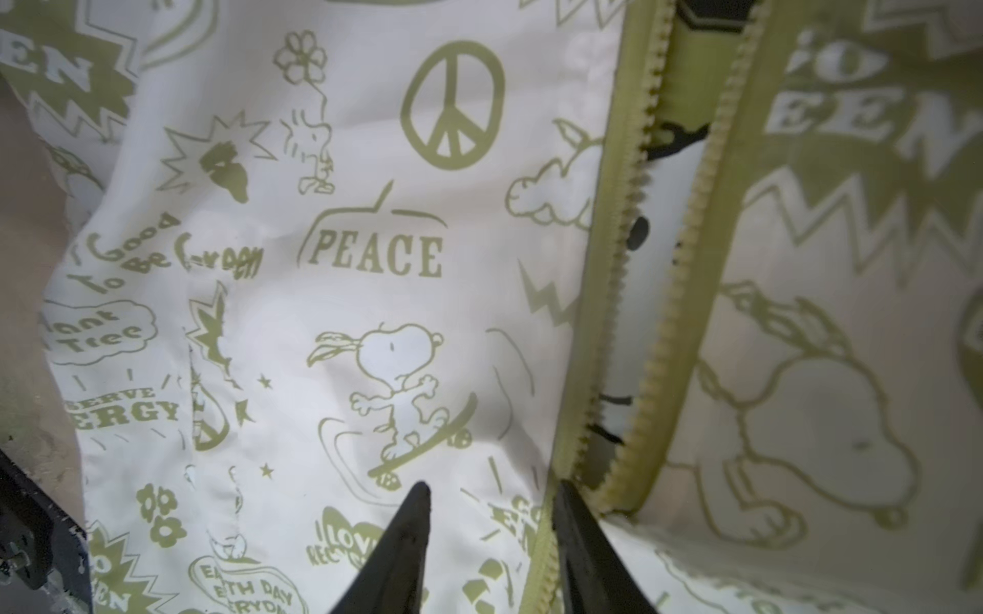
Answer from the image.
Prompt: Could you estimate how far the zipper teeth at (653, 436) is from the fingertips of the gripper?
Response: 4.7 centimetres.

